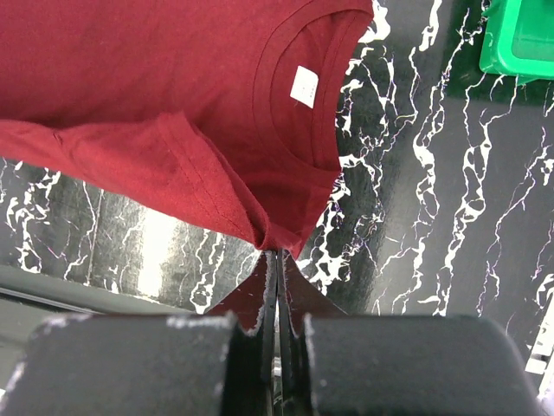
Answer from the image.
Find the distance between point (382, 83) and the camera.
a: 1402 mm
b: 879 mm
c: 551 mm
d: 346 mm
d

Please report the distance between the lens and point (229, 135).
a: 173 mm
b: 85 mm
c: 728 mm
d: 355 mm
d

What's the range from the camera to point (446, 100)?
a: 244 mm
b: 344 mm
b

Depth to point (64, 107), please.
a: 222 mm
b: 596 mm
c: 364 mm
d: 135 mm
c

